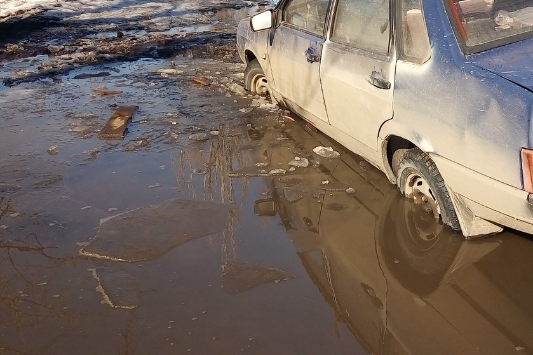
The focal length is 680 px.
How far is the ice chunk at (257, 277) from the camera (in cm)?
359.6
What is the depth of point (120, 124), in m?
5.865
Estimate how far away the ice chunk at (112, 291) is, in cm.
348.4
